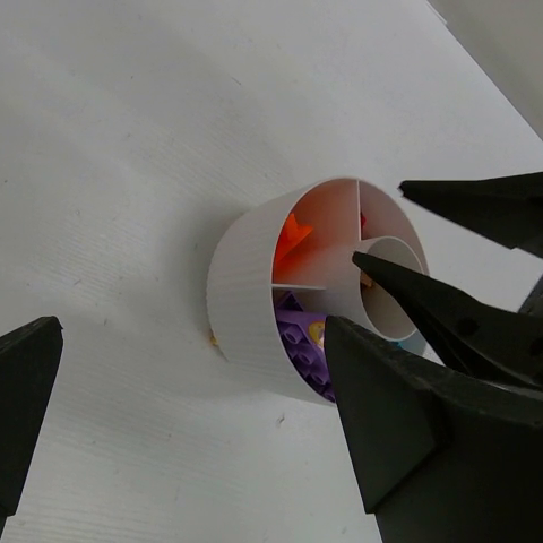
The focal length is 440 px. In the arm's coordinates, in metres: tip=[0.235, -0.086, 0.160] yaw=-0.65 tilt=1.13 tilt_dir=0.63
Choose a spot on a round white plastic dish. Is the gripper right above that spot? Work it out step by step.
Round white plastic dish: pixel (244, 282)
Where the gripper would land: (76, 336)
Gap right in the image: about 0.078 m
Gap up in the image: about 0.030 m
Image right, in the arm's axes = (cos(yaw), sin(yaw)) = (cos(-0.65), sin(-0.65)) = (0.796, -0.605)
Image up, in the arm's axes = (-sin(yaw), cos(yaw)) = (0.605, 0.796)
Move = gap right * image right + gap up * image up = 0.078 * (0.796, -0.605) + 0.030 * (0.605, 0.796) = (0.080, -0.023) m
Target = tip + move = (0.235, -0.086) + (0.080, -0.023) = (0.315, -0.109) m
Distance to move = sqrt(0.080^2 + (-0.023)^2) = 0.083 m
Lined up (within 0.02 m)? 0.083 >= 0.02, so no
